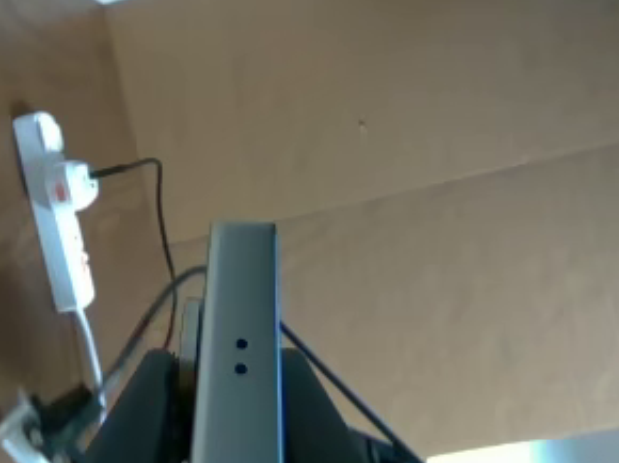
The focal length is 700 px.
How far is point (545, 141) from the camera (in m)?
1.037
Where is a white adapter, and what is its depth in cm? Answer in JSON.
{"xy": [62, 186], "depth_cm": 69.8}
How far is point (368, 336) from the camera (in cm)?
108.6
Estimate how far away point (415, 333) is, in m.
1.071
